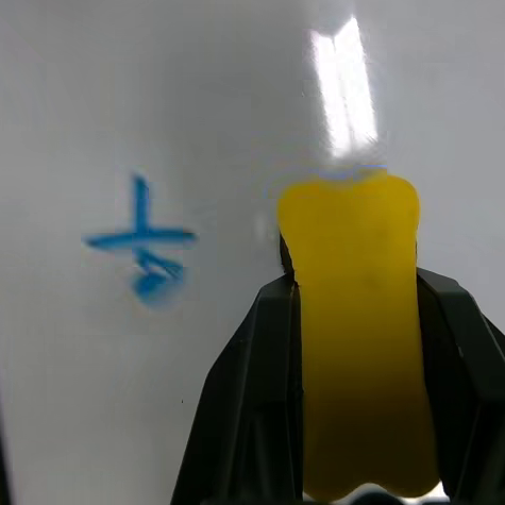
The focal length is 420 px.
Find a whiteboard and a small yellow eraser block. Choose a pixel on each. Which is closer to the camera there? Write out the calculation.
Whiteboard: at (197, 101), depth ≈ 11.0 cm
Small yellow eraser block: at (348, 231), depth ≈ 8.6 cm
Comparison: 8.6 < 11.0
Answer: small yellow eraser block
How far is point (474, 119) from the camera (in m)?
0.11
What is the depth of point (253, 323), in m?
0.07
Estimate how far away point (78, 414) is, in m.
0.11
